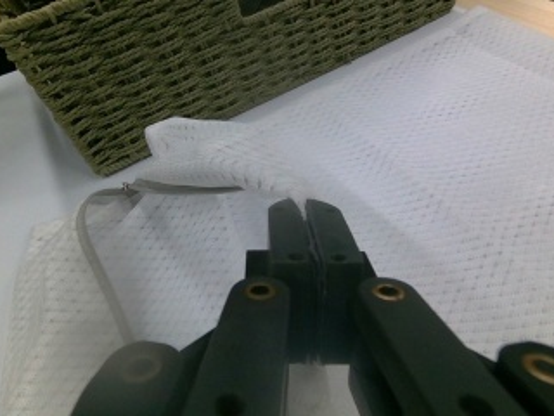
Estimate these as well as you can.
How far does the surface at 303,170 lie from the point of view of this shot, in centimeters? That's 27.1 cm.
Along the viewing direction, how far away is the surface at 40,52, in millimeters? Somewhere near 224 mm.
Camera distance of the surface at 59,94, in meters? 0.244 m.
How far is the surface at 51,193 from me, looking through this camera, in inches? The camera is 11.5 in from the surface at 51,193.
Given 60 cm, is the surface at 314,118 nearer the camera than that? Yes.
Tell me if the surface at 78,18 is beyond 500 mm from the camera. No.
